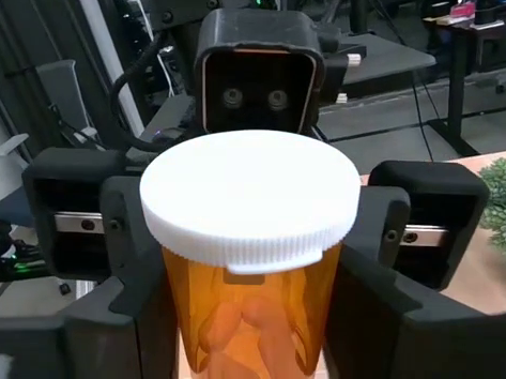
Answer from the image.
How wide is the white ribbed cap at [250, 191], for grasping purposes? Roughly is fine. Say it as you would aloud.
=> Four centimetres.
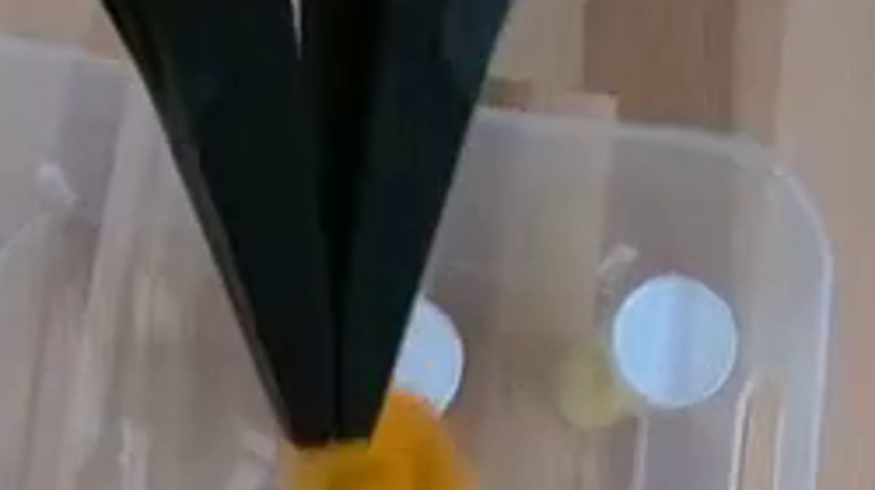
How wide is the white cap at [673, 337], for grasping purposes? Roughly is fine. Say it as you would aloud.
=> Three centimetres.
